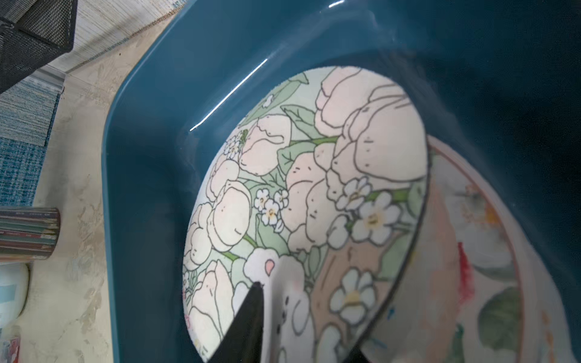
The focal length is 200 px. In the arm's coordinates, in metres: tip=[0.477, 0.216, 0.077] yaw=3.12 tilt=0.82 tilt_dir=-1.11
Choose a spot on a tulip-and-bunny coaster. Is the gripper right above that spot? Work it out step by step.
Tulip-and-bunny coaster: pixel (298, 188)
Going straight down, the gripper lands at: (288, 296)
Offset right in the picture ≈ 0.000 m
Offset up in the picture ≈ 0.050 m
Picture right, in the arm's axes = (cos(yaw), sin(yaw)) = (cos(3.12), sin(3.12)) = (-1.000, 0.022)
Picture up, in the arm's axes = (-sin(yaw), cos(yaw)) = (-0.022, -1.000)
Move = offset right * picture right + offset up * picture up = 0.000 * (-1.000, 0.022) + 0.050 * (-0.022, -1.000) = (-0.001, -0.050) m
New position = tip + move = (0.477, 0.216) + (-0.001, -0.050) = (0.476, 0.166) m
Length of the move = sqrt((-0.001)^2 + (-0.050)^2) = 0.050 m
Lined up (within 0.02 m)? 0.050 >= 0.02, so no
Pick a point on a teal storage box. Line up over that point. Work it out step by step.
Teal storage box: pixel (156, 157)
Going straight down, the gripper lands at: (288, 296)
Offset right in the picture ≈ -0.153 m
Offset up in the picture ≈ 0.094 m
Picture right, in the arm's axes = (cos(yaw), sin(yaw)) = (cos(3.12), sin(3.12)) = (-1.000, 0.022)
Picture up, in the arm's axes = (-sin(yaw), cos(yaw)) = (-0.022, -1.000)
Move = offset right * picture right + offset up * picture up = -0.153 * (-1.000, 0.022) + 0.094 * (-0.022, -1.000) = (0.151, -0.097) m
New position = tip + move = (0.477, 0.216) + (0.151, -0.097) = (0.628, 0.119) m
Length of the move = sqrt(0.151^2 + (-0.097)^2) = 0.179 m
Already lined up (within 0.02 m)? 0.179 >= 0.02, so no
